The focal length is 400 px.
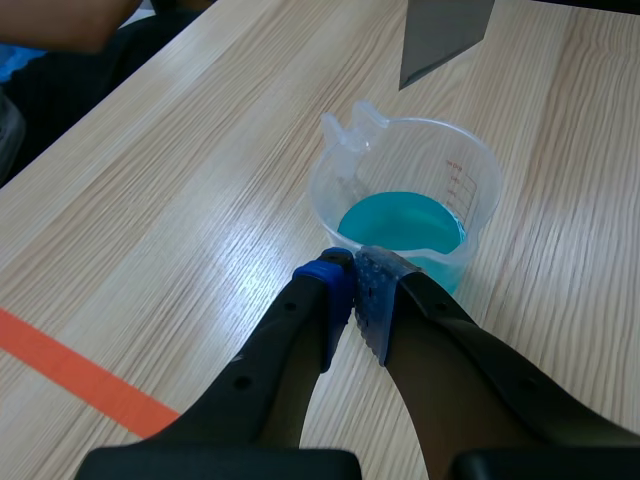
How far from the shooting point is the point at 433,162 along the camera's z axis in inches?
8.94

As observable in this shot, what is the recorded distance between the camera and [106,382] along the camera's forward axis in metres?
0.237

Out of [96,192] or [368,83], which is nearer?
[96,192]

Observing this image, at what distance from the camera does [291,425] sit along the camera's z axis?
7.7cm

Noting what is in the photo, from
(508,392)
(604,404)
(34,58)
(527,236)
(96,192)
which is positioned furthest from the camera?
(34,58)

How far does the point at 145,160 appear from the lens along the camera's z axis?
0.339 meters

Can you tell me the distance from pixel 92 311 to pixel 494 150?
1.067ft

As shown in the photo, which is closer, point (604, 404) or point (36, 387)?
point (604, 404)

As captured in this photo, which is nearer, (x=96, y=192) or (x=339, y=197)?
(x=339, y=197)

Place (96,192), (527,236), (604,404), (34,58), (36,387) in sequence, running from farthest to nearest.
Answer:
(34,58)
(96,192)
(527,236)
(36,387)
(604,404)

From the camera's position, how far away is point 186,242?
0.290 metres

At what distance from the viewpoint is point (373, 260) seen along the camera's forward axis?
111 millimetres

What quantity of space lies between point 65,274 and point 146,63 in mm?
257

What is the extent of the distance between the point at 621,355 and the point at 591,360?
0.059 feet

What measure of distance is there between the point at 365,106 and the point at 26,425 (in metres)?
0.273

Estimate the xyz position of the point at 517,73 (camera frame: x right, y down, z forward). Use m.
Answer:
(0.185, -0.166, 0.371)

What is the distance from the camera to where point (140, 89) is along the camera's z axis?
0.395m

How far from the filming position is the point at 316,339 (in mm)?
96

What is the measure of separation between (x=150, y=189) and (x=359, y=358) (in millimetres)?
217

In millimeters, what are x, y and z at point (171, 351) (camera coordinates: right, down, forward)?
(-95, 65, 245)

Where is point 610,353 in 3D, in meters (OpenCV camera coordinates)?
(0.168, 0.062, 0.227)

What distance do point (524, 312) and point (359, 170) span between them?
13.6 centimetres

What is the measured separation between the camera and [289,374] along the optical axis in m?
0.074
